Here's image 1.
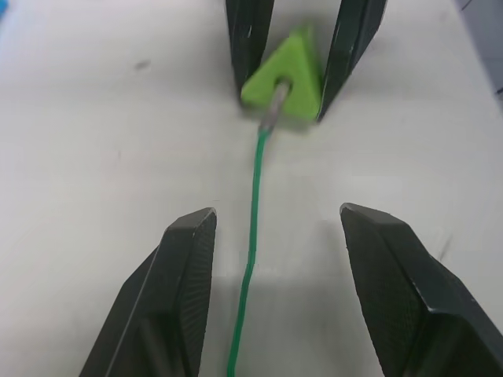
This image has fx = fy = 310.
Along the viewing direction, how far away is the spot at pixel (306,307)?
About 4.0 in.
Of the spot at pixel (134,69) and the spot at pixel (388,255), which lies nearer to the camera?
The spot at pixel (388,255).
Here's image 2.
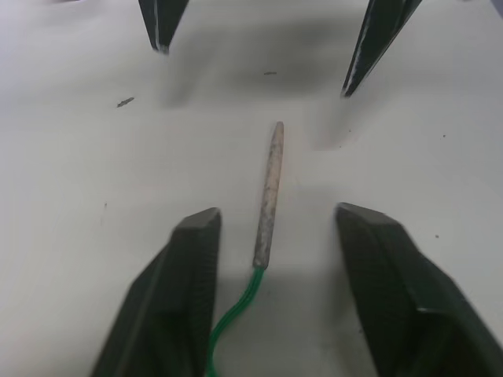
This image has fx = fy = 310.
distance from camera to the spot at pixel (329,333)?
About 3.4 in.
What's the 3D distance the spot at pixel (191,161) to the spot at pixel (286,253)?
About 1.9 in.
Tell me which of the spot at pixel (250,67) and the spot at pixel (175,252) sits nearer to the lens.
The spot at pixel (175,252).
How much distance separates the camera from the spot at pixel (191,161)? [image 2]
About 4.5 in.
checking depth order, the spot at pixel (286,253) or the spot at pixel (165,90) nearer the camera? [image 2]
The spot at pixel (286,253).
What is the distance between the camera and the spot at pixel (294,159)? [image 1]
About 5.0 in.
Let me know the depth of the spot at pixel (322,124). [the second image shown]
About 4.6 in.
